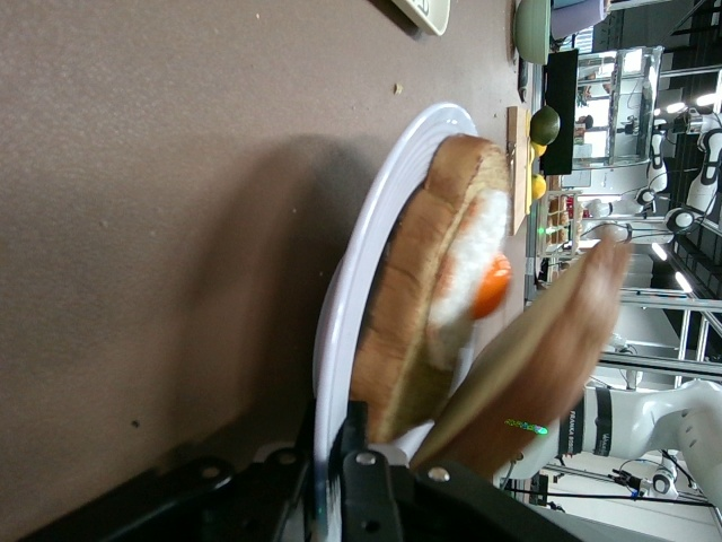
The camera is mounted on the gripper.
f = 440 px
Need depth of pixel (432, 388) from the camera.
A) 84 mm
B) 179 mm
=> B)
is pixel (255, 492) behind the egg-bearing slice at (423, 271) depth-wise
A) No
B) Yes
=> A)
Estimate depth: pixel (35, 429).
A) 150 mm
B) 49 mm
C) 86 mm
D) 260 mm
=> C)
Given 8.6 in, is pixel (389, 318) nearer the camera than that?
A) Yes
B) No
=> A)
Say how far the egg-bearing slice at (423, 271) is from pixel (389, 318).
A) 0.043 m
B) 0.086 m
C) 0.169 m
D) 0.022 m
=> D)
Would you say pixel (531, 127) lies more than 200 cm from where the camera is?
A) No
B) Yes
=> A)
